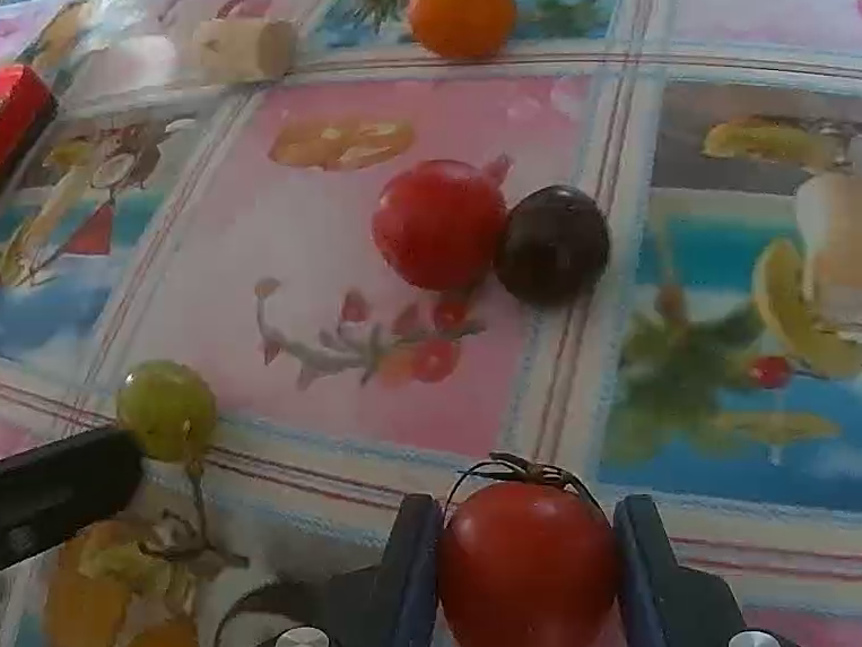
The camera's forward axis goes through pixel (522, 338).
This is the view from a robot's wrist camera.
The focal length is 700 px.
The camera defines the axes x forward, y left, z up. What's the position of the dark plum relative to it in cm?
(15.0, -0.7, 2.0)

